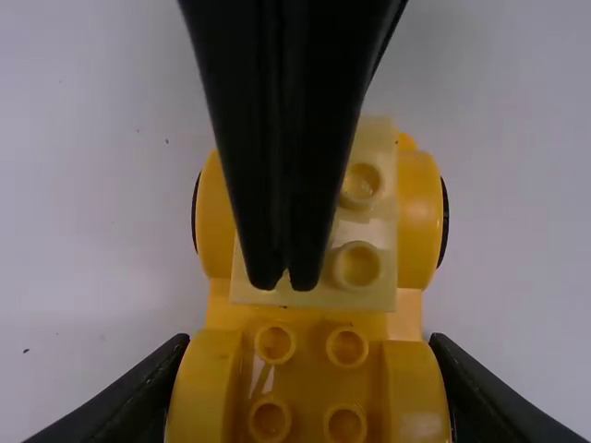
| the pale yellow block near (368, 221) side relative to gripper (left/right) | Right. |
